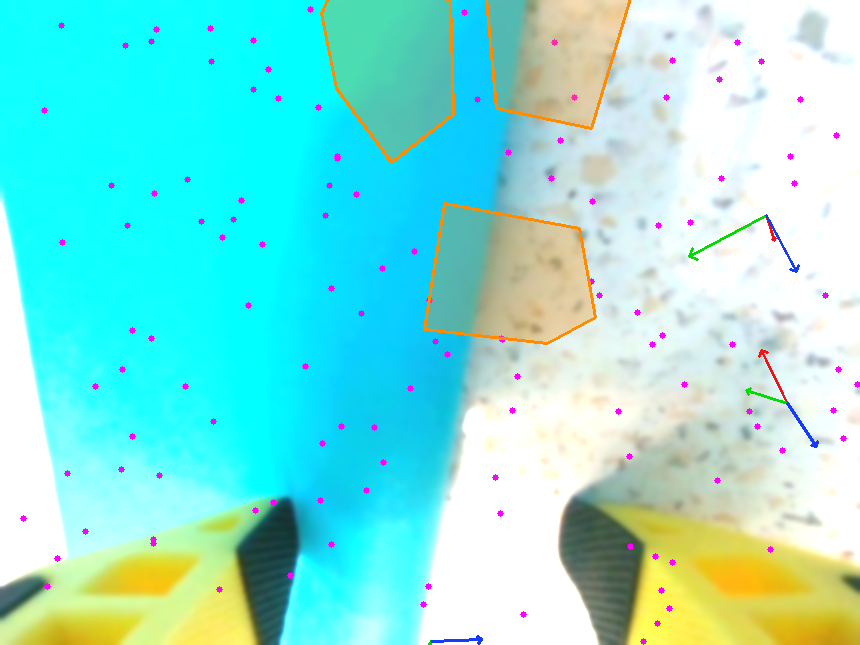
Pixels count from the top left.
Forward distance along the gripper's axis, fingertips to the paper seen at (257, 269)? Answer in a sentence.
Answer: That'd be 1.4 cm.
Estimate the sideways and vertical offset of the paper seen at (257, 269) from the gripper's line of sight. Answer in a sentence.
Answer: It needs 3.0 cm to the left and 4.2 cm up.
